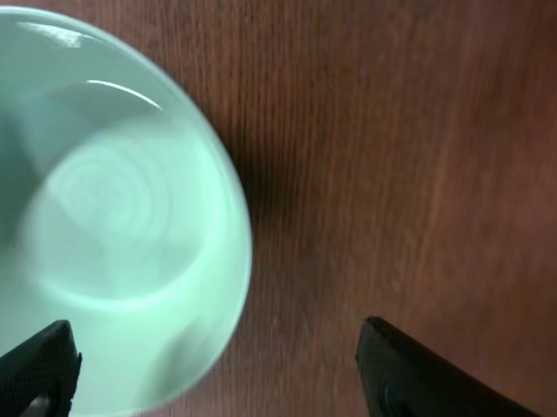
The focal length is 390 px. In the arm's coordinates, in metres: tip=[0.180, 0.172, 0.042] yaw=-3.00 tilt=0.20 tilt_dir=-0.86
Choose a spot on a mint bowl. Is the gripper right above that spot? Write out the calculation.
Mint bowl: at (42, 191)
Spot straight below the gripper: (233, 261)
Offset right in the picture ~ -0.074 m
Offset up in the picture ~ 0.022 m
Picture right, in the arm's axes = (cos(yaw), sin(yaw)) = (cos(-3.00), sin(-3.00)) = (-0.990, -0.141)
Picture up, in the arm's axes = (-sin(yaw), cos(yaw)) = (0.141, -0.990)
Move = offset right * picture right + offset up * picture up = -0.074 * (-0.990, -0.141) + 0.022 * (0.141, -0.990) = (0.076, -0.011) m
Goal = tip + move = (0.180, 0.172) + (0.076, -0.011) = (0.256, 0.161) m
Length of the move = sqrt(0.076**2 + (-0.011)**2) = 0.077 m
Lined up (within 0.02 m)? 0.077 >= 0.02, so no
